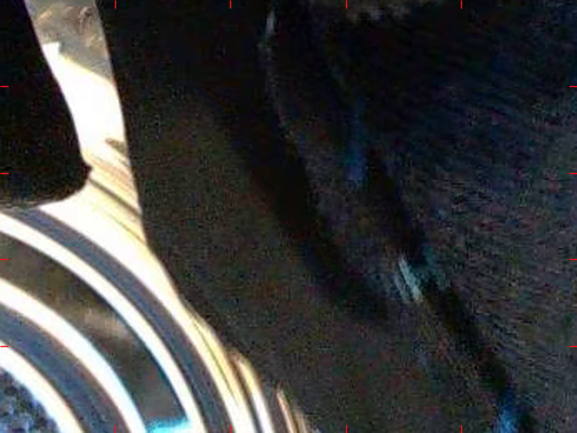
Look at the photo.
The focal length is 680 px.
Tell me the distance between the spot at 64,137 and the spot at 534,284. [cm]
7.1 cm.

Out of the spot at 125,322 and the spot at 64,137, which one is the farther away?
The spot at 125,322.

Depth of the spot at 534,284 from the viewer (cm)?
5.2 cm.

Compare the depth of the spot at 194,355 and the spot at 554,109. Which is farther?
The spot at 194,355.

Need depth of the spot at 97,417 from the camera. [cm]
43.7 cm.

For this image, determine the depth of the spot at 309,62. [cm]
6.1 cm.

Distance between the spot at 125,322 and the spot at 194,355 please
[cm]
4.8 cm.

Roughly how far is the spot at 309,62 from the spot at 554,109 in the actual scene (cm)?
2.2 cm.

